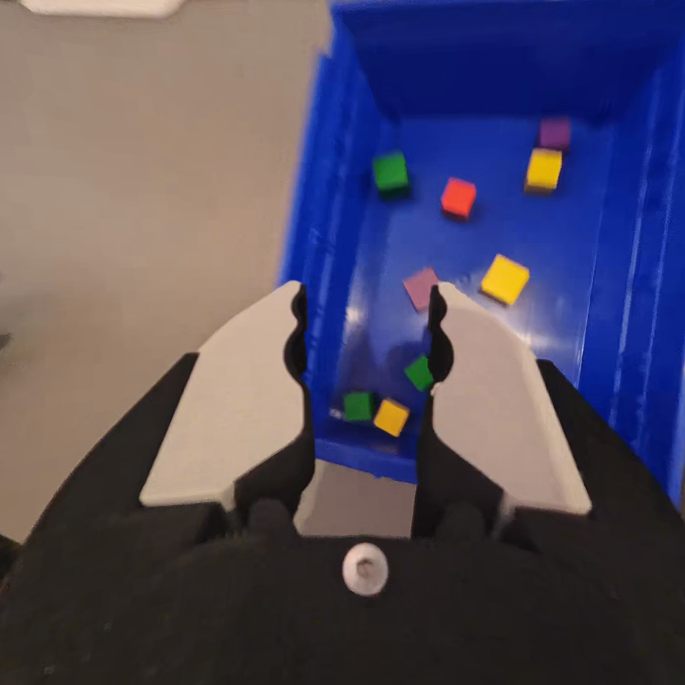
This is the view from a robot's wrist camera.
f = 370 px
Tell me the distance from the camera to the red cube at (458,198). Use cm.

26.6

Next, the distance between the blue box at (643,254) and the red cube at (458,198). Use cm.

12.4

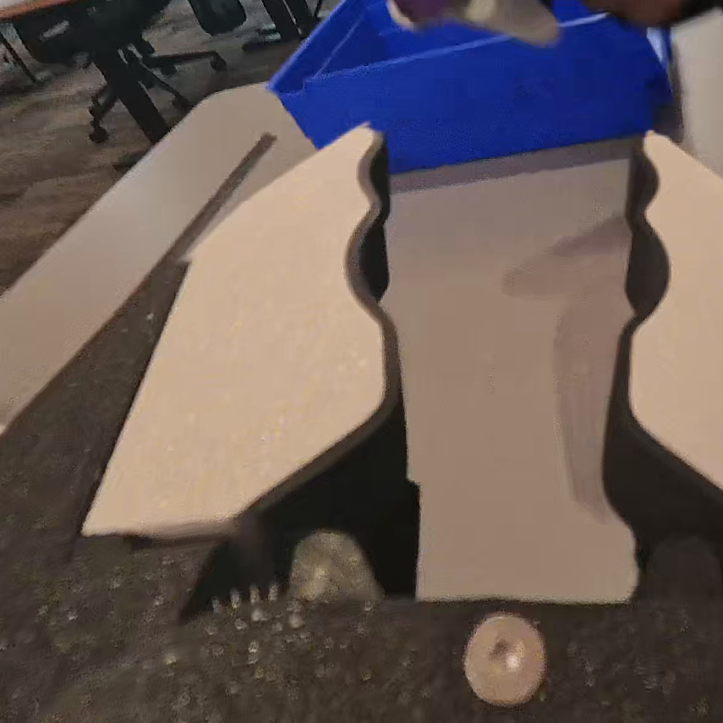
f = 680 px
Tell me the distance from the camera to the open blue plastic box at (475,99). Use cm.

45.7

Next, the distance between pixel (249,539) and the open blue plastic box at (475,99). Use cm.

44.6

